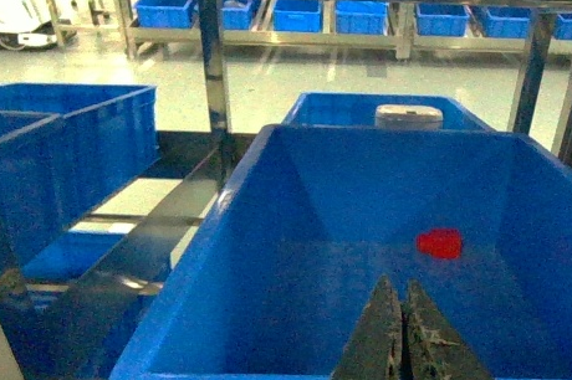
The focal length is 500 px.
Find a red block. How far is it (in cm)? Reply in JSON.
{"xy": [440, 241], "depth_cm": 68.9}
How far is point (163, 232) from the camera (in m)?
0.74
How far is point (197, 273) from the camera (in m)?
0.32
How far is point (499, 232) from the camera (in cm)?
71.8
